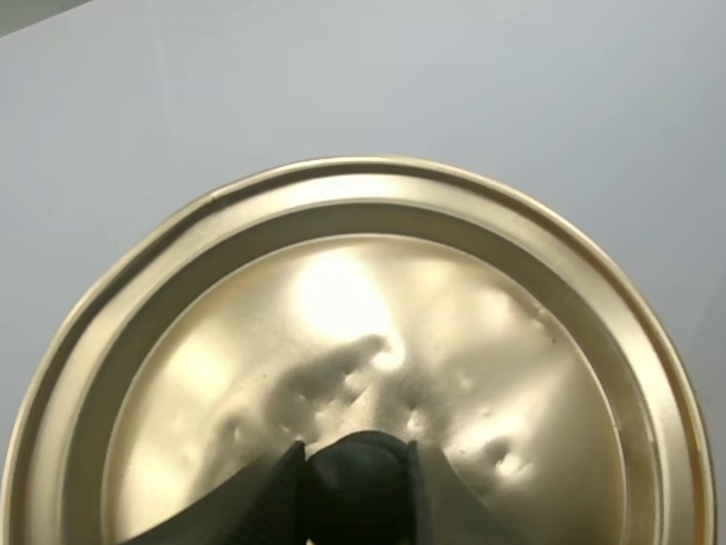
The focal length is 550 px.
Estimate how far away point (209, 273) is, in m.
0.150
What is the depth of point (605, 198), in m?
0.442
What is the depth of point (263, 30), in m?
0.390
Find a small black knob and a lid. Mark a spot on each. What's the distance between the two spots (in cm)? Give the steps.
Small black knob: at (357, 511), depth: about 11.5 cm
Lid: at (323, 301), depth: about 15.0 cm
Gap across the image: about 4.8 cm
Depth gap = 15.0 - 11.5 = 3.5 cm
Total distance = sqrt(gap across the image^2 + depth gap^2) = sqrt(4.8^2 + 3.5^2) = 5.9 cm
